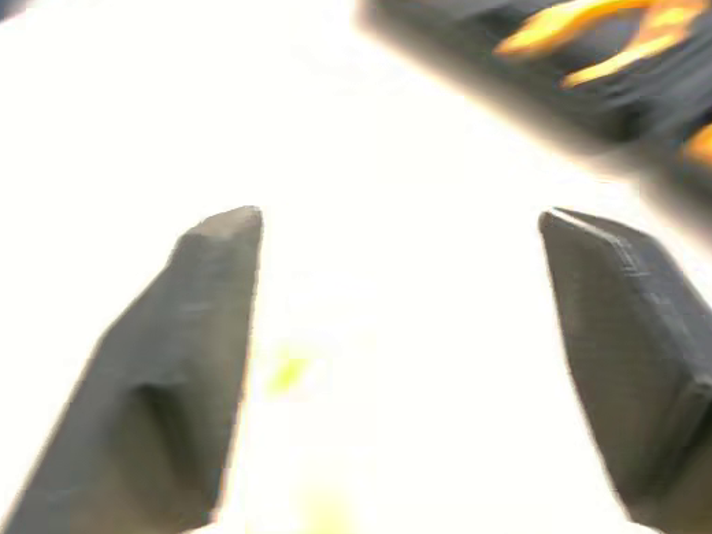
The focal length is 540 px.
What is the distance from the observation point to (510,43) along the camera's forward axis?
24.1 centimetres

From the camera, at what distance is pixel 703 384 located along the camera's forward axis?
0.056m

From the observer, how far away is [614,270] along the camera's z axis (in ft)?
0.232

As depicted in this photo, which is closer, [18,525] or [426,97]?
[18,525]

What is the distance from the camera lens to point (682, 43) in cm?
21.3

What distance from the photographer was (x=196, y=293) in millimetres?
69

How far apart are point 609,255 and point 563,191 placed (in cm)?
15.4

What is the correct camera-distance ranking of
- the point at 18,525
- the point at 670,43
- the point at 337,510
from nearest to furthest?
the point at 18,525
the point at 337,510
the point at 670,43

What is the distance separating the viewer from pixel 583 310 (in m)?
0.081

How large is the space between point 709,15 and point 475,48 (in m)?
0.101

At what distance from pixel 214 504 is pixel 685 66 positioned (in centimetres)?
22.9

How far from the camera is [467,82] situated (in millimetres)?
270

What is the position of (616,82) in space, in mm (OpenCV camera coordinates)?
(104, -74, 208)

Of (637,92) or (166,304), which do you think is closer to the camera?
(166,304)

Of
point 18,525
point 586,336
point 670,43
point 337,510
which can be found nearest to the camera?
point 18,525

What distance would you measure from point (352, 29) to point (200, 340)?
0.998 ft

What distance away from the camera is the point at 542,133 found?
23.5 centimetres

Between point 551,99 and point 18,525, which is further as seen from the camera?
point 551,99

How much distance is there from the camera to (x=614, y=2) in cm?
23.4

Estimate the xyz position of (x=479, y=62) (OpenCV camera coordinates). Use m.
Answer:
(0.060, -0.099, 0.256)

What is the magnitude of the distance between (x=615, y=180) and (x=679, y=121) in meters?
0.031

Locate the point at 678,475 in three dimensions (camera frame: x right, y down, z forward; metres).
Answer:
(0.039, 0.026, 0.065)

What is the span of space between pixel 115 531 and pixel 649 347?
6.5cm
